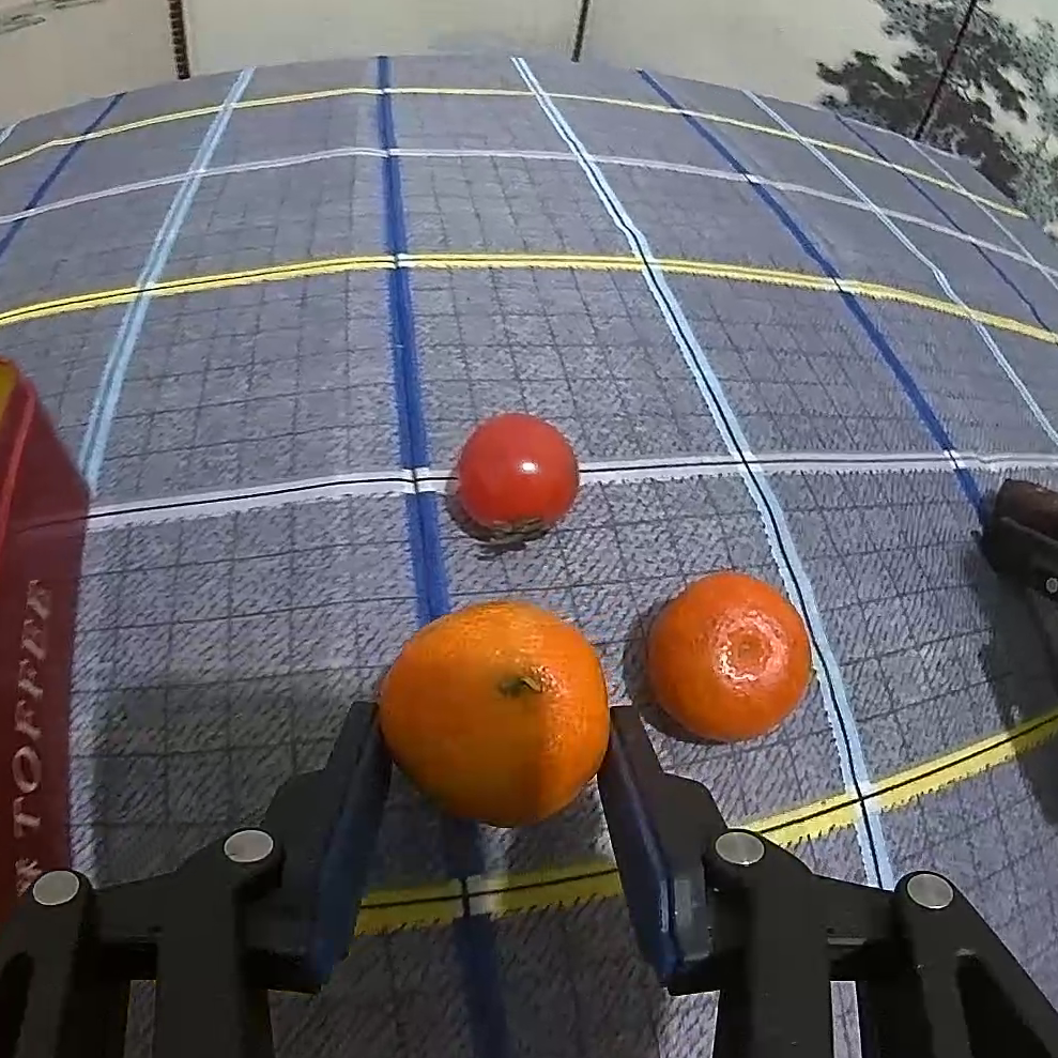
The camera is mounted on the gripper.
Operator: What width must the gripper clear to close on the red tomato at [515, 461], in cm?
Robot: Something like 3 centimeters.
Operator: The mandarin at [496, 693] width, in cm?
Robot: Roughly 4 centimeters.
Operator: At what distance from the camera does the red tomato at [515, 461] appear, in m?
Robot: 0.16 meters from the camera.
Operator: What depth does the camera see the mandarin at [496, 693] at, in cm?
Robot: Depth: 10 centimeters.
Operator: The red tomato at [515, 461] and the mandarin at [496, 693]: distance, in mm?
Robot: Best guess: 71 millimeters.
